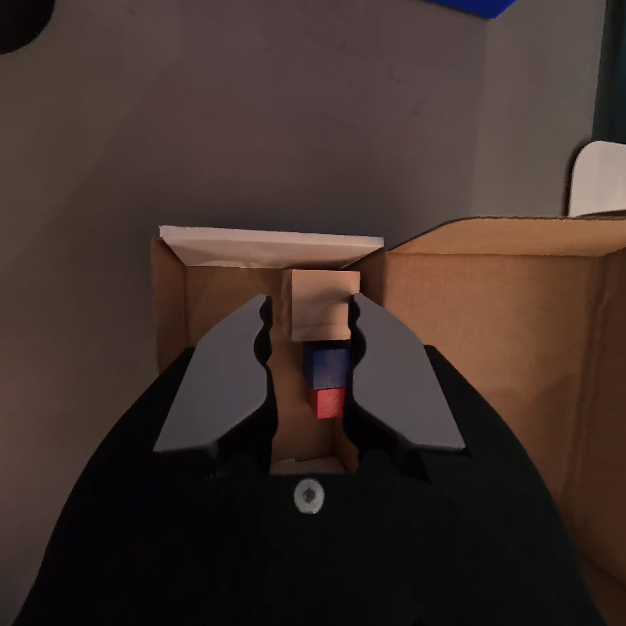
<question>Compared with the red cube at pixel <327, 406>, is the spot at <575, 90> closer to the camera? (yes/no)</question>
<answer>no</answer>
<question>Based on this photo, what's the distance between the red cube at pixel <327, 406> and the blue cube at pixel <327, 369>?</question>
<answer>Looks like 27 mm.</answer>
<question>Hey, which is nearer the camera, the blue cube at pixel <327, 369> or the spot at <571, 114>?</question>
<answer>The blue cube at pixel <327, 369> is the nearer one.</answer>
